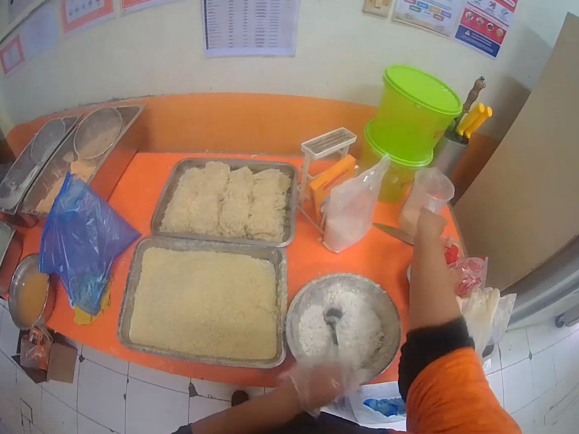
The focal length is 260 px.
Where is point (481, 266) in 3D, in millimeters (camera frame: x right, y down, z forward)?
(451, 119, 476)

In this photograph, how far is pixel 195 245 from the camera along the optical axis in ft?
1.92

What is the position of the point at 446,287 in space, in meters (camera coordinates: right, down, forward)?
(0.253, 0.116, 0.350)

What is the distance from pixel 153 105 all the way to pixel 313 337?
3.101 ft

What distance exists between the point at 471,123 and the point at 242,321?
774 mm

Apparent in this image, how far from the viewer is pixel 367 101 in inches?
31.39

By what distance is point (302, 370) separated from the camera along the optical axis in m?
0.34

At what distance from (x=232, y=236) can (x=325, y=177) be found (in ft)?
0.86

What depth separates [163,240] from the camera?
58.1cm

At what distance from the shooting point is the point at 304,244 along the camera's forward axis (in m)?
0.66

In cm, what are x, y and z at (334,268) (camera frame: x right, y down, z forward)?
(11.2, 12.9, 62.5)

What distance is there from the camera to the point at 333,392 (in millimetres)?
304

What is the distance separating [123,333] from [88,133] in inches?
30.43

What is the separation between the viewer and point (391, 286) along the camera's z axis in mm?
600

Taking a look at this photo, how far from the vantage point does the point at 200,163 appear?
747 mm

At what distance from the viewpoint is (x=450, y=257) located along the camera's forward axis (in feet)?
1.68

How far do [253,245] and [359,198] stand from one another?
0.861 feet
